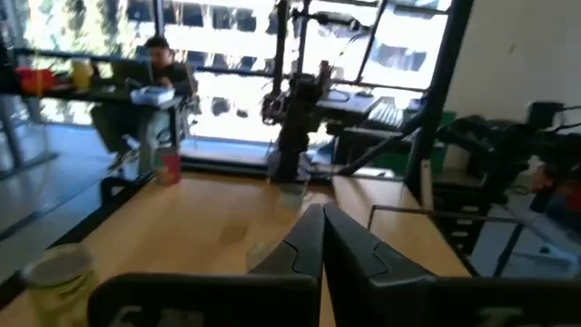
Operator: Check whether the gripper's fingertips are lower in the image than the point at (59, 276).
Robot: no
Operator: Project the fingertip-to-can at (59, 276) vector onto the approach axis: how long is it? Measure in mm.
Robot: 173 mm
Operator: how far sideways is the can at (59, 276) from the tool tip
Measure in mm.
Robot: left by 280 mm
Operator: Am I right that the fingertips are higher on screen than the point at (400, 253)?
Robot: yes
